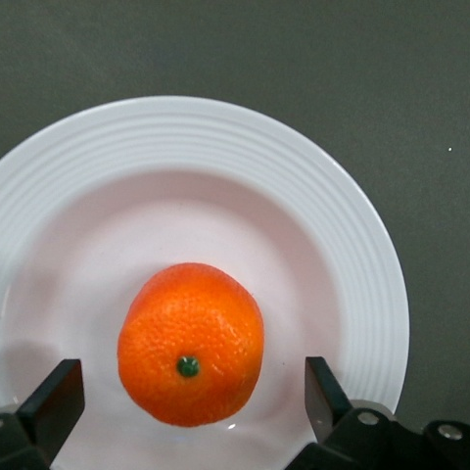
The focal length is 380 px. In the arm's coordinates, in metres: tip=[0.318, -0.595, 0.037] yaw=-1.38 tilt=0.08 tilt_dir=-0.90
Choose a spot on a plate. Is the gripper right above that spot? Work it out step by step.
Plate: pixel (22, 210)
Going straight down, the gripper lands at: (195, 382)
Gap right in the picture: about -0.074 m
Gap up in the picture: about 0.076 m
Picture right, in the arm's axes = (cos(yaw), sin(yaw)) = (cos(-1.38), sin(-1.38)) = (0.190, -0.982)
Picture up, in the arm's axes = (-sin(yaw), cos(yaw)) = (0.982, 0.190)
Move = gap right * picture right + gap up * picture up = -0.074 * (0.190, -0.982) + 0.076 * (0.982, 0.190) = (0.061, 0.087) m
Target = tip + move = (0.318, -0.595) + (0.061, 0.087) = (0.379, -0.508) m
Distance to move = sqrt(0.061^2 + 0.087^2) = 0.106 m
Lined up (within 0.02 m)? 0.106 >= 0.02, so no
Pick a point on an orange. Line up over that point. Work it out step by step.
Orange: pixel (189, 343)
Going straight down, the gripper lands at: (195, 382)
Gap right in the picture: about -0.001 m
Gap up in the picture: about 0.026 m
Picture right, in the arm's axes = (cos(yaw), sin(yaw)) = (cos(-1.38), sin(-1.38)) = (0.190, -0.982)
Picture up, in the arm's axes = (-sin(yaw), cos(yaw)) = (0.982, 0.190)
Move = gap right * picture right + gap up * picture up = -0.001 * (0.190, -0.982) + 0.026 * (0.982, 0.190) = (0.025, 0.006) m
Target = tip + move = (0.318, -0.595) + (0.025, 0.006) = (0.343, -0.589) m
Distance to move = sqrt(0.025^2 + 0.006^2) = 0.026 m
Lined up to begin with (within 0.02 m)? 0.026 >= 0.02, so no
